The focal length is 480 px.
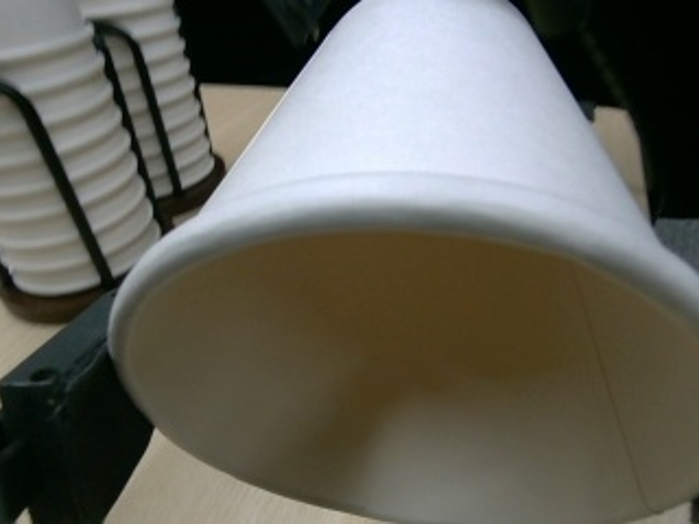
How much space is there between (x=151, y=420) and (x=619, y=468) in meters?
0.07

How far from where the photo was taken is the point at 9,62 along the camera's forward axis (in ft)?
0.64

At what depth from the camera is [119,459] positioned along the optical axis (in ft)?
0.22

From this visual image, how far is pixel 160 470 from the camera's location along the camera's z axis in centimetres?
18.5

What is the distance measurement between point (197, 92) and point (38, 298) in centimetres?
18.3

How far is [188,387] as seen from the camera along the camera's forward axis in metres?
0.07

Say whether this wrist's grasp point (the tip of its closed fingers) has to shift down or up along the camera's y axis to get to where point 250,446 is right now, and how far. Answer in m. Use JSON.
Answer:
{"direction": "down", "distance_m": 0.025}

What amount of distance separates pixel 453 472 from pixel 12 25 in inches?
9.26

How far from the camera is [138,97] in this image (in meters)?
0.29

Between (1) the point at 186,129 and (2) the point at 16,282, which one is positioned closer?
(2) the point at 16,282

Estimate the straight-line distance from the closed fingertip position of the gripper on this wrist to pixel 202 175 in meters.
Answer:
0.28

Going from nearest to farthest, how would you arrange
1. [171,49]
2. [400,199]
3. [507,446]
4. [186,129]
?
[400,199] < [507,446] < [171,49] < [186,129]

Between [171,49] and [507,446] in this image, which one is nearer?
[507,446]

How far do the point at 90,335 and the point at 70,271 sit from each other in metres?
0.22

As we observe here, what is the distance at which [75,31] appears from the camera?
0.21 metres

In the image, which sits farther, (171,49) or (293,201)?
(171,49)

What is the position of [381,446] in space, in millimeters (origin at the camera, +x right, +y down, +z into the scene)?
(6, 35, 90)

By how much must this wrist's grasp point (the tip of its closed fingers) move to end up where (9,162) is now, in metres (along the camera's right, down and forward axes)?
(-0.162, -0.053, 0.097)

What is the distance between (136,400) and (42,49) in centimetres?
20.2

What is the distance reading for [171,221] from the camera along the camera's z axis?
0.31 meters

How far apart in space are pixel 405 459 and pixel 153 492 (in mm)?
134

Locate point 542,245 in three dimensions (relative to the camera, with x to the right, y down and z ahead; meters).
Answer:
(0.016, -0.001, 0.040)

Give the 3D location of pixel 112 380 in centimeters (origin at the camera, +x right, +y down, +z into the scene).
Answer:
(-3.2, 1.6, 6.4)

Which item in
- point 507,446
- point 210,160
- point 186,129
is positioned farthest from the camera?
point 210,160

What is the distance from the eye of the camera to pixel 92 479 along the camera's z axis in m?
0.06

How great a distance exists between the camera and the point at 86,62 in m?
0.22

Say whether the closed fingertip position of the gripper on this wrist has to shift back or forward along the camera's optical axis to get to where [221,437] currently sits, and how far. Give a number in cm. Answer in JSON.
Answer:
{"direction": "back", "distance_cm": 3.5}
